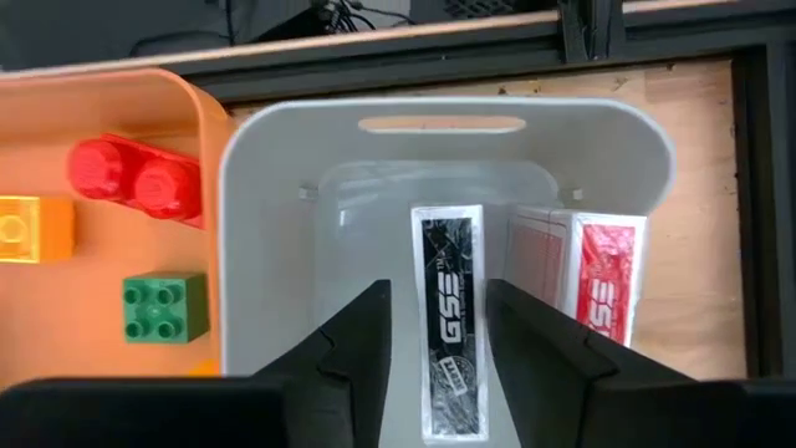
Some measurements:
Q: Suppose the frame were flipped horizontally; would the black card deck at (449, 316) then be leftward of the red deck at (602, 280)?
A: no
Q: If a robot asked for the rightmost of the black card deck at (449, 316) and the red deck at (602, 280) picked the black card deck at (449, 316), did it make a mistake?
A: yes
